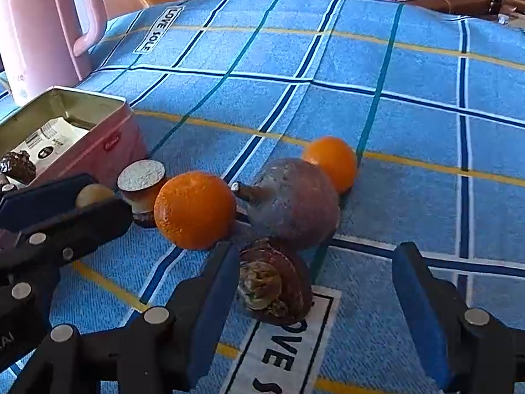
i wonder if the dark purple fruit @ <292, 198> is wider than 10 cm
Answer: No
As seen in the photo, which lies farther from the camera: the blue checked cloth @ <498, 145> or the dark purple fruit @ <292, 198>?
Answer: The blue checked cloth
